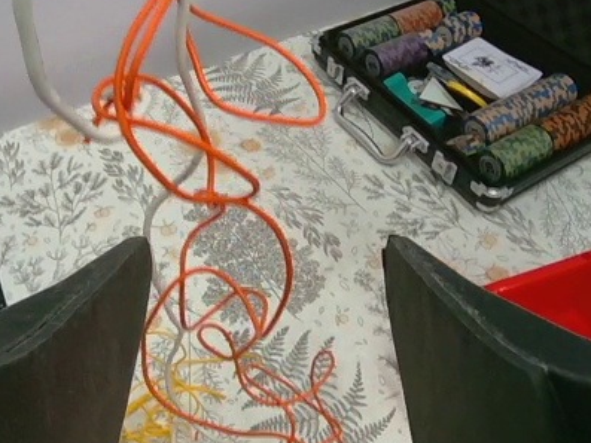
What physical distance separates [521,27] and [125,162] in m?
0.491

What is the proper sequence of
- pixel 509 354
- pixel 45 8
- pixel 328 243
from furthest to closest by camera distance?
pixel 45 8
pixel 328 243
pixel 509 354

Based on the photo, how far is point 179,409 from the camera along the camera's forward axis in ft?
1.446

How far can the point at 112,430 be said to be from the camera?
118 mm

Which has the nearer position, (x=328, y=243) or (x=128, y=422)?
(x=128, y=422)

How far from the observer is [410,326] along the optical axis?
0.414 feet

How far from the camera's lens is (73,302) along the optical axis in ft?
0.320

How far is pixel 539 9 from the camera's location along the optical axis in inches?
26.59

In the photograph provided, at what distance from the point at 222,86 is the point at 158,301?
0.293 m

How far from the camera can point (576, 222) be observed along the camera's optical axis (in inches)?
22.40

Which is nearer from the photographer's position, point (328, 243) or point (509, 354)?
point (509, 354)

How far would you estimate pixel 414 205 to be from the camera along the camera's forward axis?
0.574m

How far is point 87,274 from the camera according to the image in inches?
4.43

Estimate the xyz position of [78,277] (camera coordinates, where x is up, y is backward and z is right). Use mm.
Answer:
(-11, -112, -42)

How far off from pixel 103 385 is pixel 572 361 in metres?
0.079

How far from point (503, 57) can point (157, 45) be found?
418 millimetres

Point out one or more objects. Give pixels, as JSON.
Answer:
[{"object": "hanging strands", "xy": [268, 257]}]

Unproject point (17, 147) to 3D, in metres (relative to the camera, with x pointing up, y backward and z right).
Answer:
(0.078, -0.606, -0.297)
